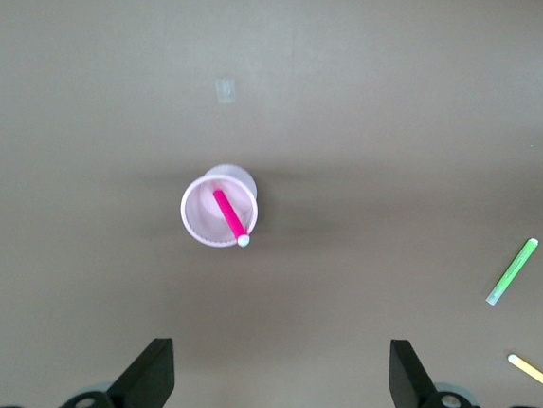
(1) After going 46 centimeters forward, am I still short of the pink marker? (yes/no)
Solution: No.
(2) up/down in my cam frame to face the pink marker
Solution: Up.
(3) Relative to the hand, does the pink marker fall on the left or right?
Solution: Left.
